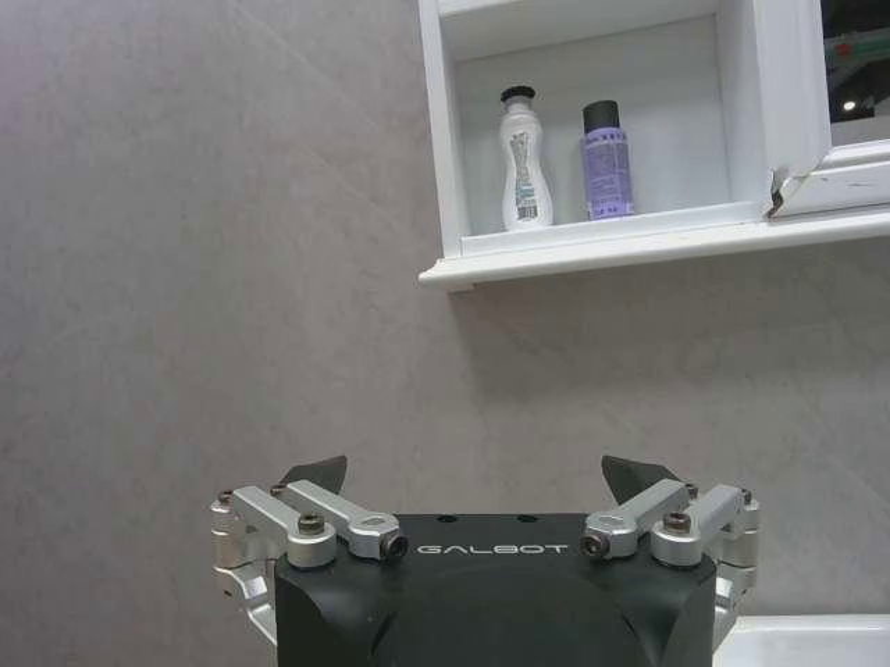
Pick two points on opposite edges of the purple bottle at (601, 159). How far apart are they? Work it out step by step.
Physical size ≈ 4.0 cm
Opposite edges: (584, 161), (627, 157)
Size in pixels = √((627 − 584)² + (161 − 157)²) = 43 px
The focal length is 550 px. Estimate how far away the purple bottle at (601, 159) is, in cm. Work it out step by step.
Depth = focal length × physical size ÷ size in pixels = 550 × 4.0 ÷ 43 = 51.2 cm
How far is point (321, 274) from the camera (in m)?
0.647
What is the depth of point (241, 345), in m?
0.672
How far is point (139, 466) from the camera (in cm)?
70.8
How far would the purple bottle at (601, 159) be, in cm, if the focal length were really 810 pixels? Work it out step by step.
Depth = focal length × physical size ÷ size in pixels = 810 × 4.0 ÷ 43 = 75.3 cm
